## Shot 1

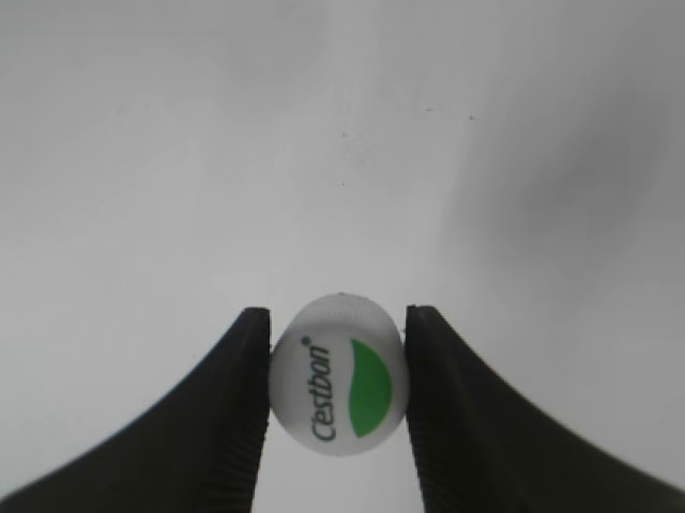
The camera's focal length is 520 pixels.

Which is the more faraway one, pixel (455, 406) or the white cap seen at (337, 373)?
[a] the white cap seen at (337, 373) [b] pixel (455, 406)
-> a
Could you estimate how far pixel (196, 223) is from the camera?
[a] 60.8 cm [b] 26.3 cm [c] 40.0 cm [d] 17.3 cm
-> d
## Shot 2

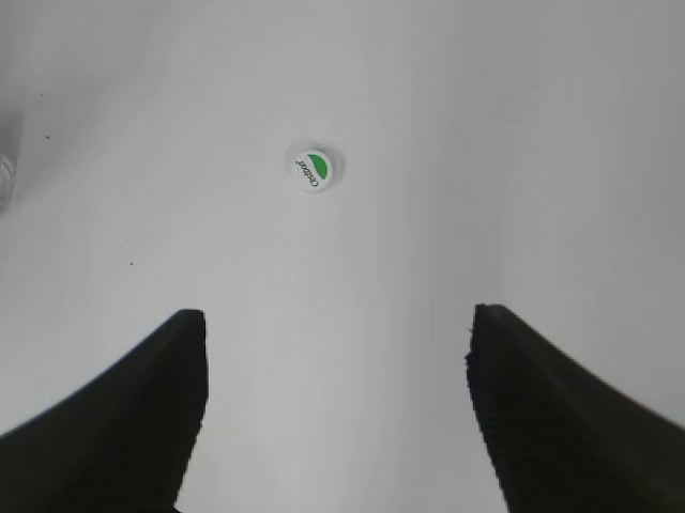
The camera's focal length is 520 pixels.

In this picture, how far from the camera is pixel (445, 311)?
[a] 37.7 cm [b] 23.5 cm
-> a
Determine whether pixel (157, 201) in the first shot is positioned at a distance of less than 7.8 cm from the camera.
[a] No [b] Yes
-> a
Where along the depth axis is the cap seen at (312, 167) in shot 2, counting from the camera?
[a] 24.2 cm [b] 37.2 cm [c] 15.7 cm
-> b
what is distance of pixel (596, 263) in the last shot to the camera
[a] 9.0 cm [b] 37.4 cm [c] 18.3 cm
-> b
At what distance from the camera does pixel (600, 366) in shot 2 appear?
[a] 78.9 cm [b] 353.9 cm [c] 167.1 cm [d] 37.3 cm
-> d
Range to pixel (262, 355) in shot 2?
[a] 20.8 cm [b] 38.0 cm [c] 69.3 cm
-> b
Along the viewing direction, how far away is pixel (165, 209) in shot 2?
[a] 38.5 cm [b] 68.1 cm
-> a
